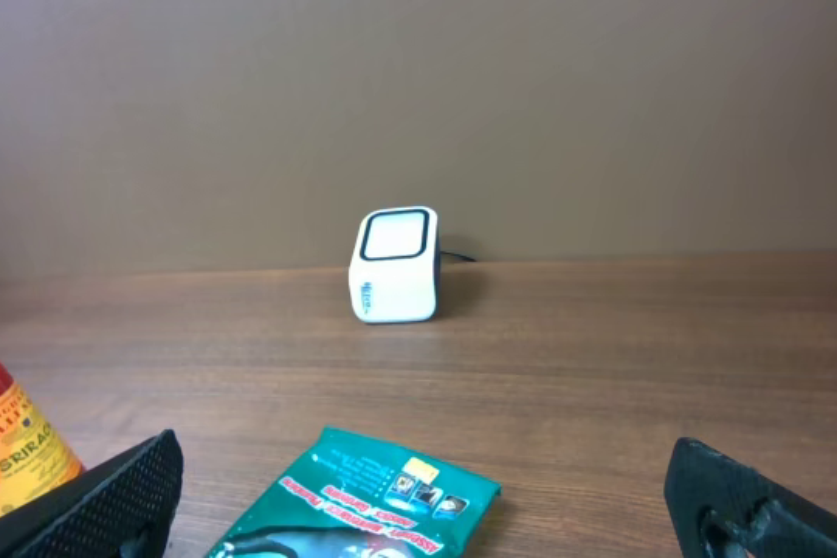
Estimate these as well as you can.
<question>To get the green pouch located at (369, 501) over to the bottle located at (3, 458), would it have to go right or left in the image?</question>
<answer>left</answer>
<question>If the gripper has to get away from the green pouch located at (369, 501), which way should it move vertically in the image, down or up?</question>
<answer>up</answer>
